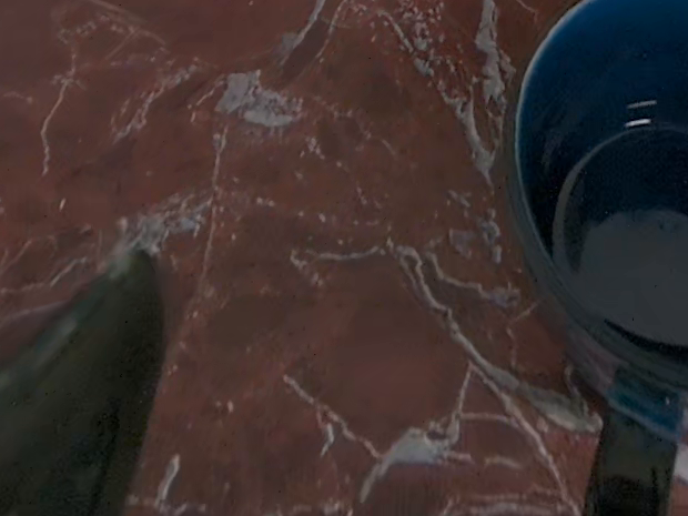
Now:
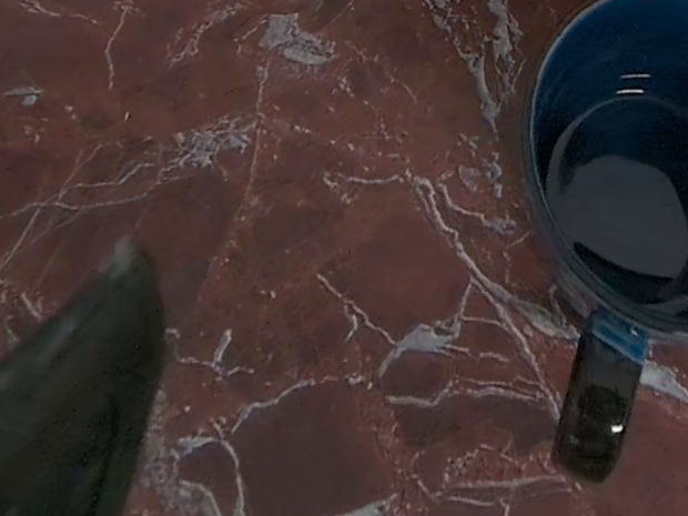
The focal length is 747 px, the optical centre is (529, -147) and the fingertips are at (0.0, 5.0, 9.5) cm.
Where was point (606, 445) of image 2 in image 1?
out of view
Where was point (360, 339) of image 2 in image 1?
[337, 454]
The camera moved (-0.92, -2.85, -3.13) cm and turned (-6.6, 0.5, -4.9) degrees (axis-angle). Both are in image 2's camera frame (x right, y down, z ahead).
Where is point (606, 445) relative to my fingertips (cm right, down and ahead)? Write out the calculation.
In image 1: out of view, so can't triangulate
Depth by eye ≈ 17.7 cm
Right of the camera ≈ 1.8 cm
Down from the camera ≈ 13.2 cm
From the fingertips = (right, down, depth) - fingertips = (1.8, 13.2, 17.7) - (0.0, 5.0, 9.5) = (1.8, 8.2, 8.2) cm
Would closing now pinch that exact spot? no
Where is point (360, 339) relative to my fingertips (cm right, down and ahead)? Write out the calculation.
In image 1: (337, 454)
Lens distortion: small
Corrected for the turn = (337, 454) rotated by (6.6, -0.5, 4.9) degrees = (302, 308)
Disparity in x = 302 - 360 = -58 px
Pixels from centre = 302 - 529 = -227 px
Depth = (focal length · move right - pixels from centre · move ahead) / disparity = (747 · (-0.92) - (-227) · (-3.13)) / (-58) = (-687.24 - 710.51) / (-58) = -1397.75 / (-58) = 24.1 cm
Right of the camera ≈ -5.5 cm
Down from the camera ≈ 14.7 cm
From the fingertips = (right, down, depth) - fingertips = (-5.5, 14.7, 24.1) - (0.0, 5.0, 9.5) = (-5.5, 9.7, 14.6) cm
Would closing now pinch that exact spot? no
